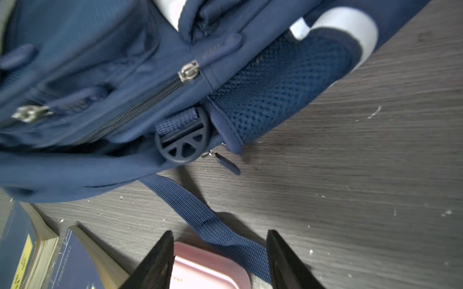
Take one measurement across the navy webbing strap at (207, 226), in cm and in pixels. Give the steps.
Physical span ~ 2.5 cm
Opposite edges: (200, 237), (216, 215)
Apparent span = sqrt((216 - 200)**2 + (237 - 215)**2) = 27 px
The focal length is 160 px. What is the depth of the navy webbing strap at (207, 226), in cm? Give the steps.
Depth = focal length * physical span / apparent span = 160 * 2.5 / 27 = 14.8 cm
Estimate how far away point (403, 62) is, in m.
0.12
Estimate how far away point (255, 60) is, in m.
0.10
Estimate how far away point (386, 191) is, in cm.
11.4
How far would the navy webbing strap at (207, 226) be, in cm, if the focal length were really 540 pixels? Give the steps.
Depth = focal length * physical span / apparent span = 540 * 2.5 / 27 = 50.0 cm
